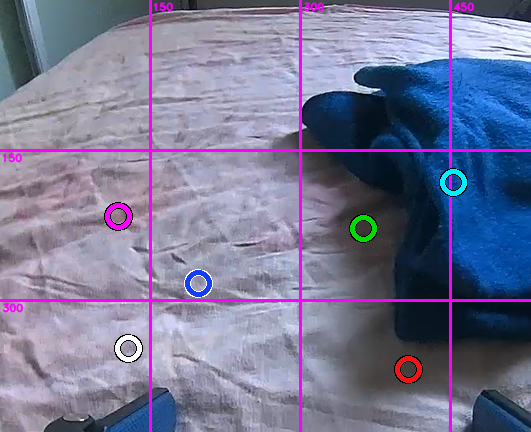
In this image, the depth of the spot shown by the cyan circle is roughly 0.16 m.
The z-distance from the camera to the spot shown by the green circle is 0.21 m.
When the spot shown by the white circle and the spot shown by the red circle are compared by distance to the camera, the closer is the spot shown by the red circle.
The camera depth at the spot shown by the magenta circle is 0.24 m.
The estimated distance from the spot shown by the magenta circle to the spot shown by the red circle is 0.17 m.
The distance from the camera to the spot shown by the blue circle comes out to 0.20 m.
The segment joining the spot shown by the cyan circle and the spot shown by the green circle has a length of 0.06 m.
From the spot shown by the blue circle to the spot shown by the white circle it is 0.04 m.
